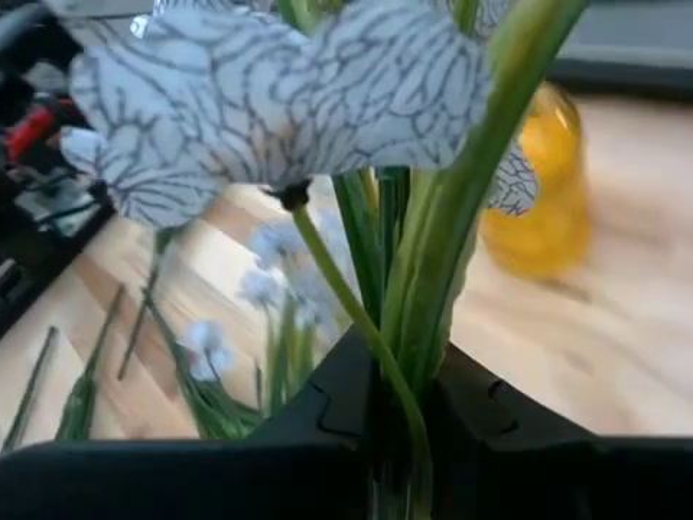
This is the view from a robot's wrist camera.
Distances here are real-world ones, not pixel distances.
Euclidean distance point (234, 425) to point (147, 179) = 11 inches
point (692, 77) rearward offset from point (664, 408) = 3 inches
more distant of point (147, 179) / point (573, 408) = point (573, 408)
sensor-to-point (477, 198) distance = 3 inches
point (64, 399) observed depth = 16 inches
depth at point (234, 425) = 12 inches
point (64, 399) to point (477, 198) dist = 18 inches
